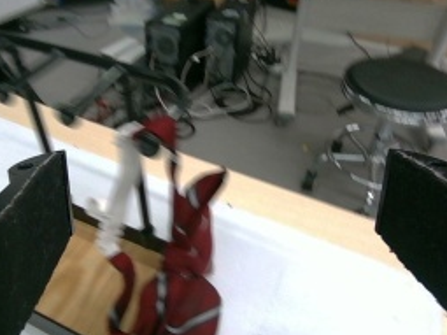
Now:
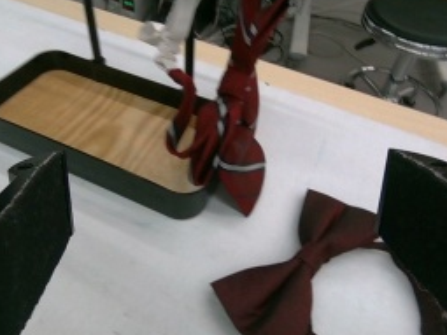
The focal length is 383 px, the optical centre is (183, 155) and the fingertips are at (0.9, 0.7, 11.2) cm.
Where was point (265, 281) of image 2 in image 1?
out of view
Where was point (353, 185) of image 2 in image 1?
[306, 326]
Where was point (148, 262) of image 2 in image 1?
out of view
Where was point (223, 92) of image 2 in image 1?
[164, 267]
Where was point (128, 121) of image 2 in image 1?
[91, 262]
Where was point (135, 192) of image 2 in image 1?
out of view
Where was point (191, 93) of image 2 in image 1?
[132, 277]
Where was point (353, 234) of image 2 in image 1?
out of view
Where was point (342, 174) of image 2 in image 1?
[297, 313]
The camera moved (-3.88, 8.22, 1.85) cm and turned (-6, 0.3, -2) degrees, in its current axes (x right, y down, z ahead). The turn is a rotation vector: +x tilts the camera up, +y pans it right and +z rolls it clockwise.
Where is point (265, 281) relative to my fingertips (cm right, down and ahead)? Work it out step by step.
Same point in image 1: out of view, so can't triangulate
Depth ≈ 22.0 cm
Right of the camera = (x - centre x) × depth / focal length = (265 - 183) × 22.0 / 383 = 4.7 cm
Down from the camera = (y - centre y) × depth / focal length = (281 - 155) × 22.0 / 383 = 7.2 cm
From the fingertips = (right, down, depth) - fingertips = (4.7, 7.2, 22.0) - (0.9, 0.7, 11.2) = (3.8, 6.5, 10.8) cm
Between the fingers? no
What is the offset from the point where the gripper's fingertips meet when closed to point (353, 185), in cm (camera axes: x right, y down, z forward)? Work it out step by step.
Same point in image 1: (306, 326)
Lens distortion: small
Without the rotation = (306, 326) rotated by (6, -0.3, 2) degrees = (294, 284)
Disparity in y = 284 - 185 = 99 px
Pixels from centre = 284 - 155 = 129 px
Depth = (focal length × move down - pixels from centre × move ahead) / disparity = (383 × 8.22 - 129 × 1.85) / 99 = (3148.26 - 238.65) / 99 = 2909.61 / 99 = 29.4 cm
Right of the camera = (x - centre x) × depth / focal length = (353 - 183) × 29.4 / 383 = 13.0 cm
Down from the camera = (y - centre y) × depth / focal length = (185 - 155) × 29.4 / 383 = 2.3 cm
From the fingertips = (right, down, depth) - fingertips = (13.0, 2.3, 29.4) - (0.9, 0.7, 11.2) = (12.1, 1.6, 18.2) cm
Between the fingers? no
